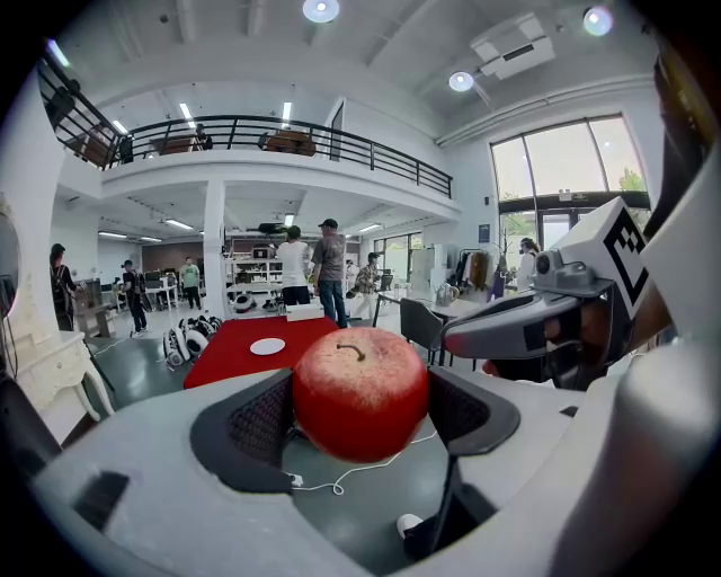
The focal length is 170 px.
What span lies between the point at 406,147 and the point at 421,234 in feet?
9.147

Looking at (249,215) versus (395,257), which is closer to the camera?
(249,215)

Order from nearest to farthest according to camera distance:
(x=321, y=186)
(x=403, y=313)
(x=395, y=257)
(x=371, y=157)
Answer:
(x=403, y=313)
(x=321, y=186)
(x=371, y=157)
(x=395, y=257)

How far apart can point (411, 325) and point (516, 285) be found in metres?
3.571

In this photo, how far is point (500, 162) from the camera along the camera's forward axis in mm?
3155

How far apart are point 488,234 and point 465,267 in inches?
41.56

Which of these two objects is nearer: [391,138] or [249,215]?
[391,138]

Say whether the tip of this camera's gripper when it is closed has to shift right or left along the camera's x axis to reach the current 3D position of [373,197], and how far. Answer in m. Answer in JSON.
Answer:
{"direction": "right", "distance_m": 0.238}

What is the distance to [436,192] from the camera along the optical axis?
13.323ft

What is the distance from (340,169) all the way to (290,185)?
34.95 inches

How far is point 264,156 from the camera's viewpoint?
1971 millimetres

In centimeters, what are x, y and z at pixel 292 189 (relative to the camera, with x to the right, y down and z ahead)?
(-141.9, -201.9, 312.8)

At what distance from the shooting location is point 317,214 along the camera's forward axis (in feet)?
16.062

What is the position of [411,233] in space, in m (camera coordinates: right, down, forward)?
(1.924, -1.995, 6.110)

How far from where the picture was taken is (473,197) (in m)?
3.810

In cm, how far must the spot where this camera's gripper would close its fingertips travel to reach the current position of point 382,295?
197.6

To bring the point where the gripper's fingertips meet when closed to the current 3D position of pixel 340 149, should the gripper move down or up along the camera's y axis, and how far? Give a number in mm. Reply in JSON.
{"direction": "up", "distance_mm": 2711}

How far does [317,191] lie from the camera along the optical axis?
8.880ft

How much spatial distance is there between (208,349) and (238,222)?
230.05 inches

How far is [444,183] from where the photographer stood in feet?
13.724

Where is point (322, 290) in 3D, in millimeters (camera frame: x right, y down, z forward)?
(-505, 46, 2238)

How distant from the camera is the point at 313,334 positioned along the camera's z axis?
0.879 m

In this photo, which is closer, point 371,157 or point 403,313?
point 403,313

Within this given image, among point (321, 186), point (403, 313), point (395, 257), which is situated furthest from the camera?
point (395, 257)

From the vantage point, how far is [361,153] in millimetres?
2951

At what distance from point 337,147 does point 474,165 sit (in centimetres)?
376.3

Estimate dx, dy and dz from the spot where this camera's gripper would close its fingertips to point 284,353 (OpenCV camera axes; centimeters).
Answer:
(-33.5, 23.3, 55.9)
